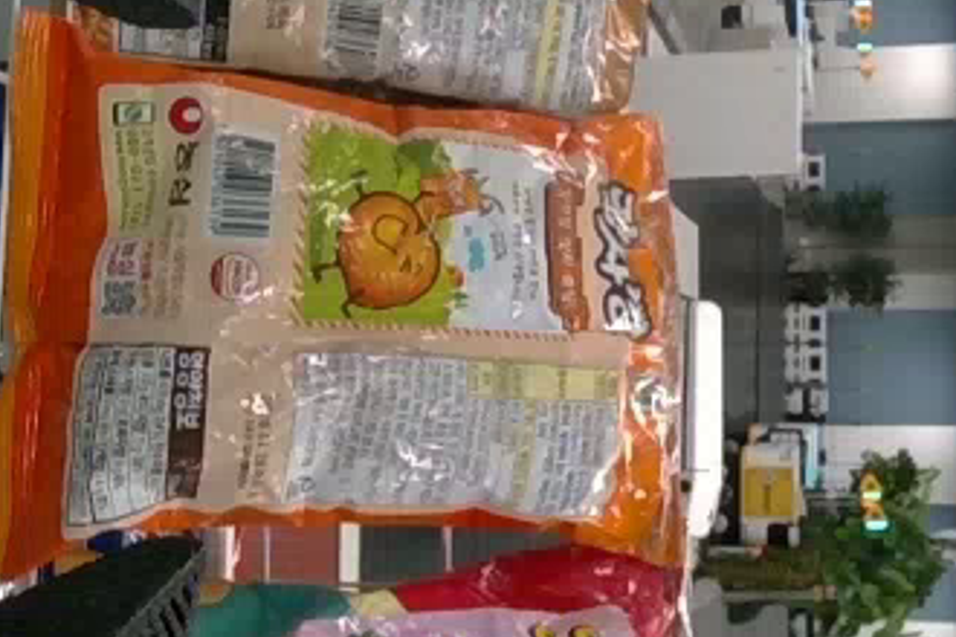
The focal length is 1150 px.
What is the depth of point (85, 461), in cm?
33.6
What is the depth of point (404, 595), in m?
0.388
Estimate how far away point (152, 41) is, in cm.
37.8
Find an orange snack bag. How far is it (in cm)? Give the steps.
Pixel: (296, 305)
Opposite edges: (7, 295), (673, 295)
Size in pixels = 673 - 7 = 666 px
True size ≈ 22.2 cm
Distance from the camera = focal length × true size / size in pixels = 1150 × 22.2 / 666 = 38.3 cm
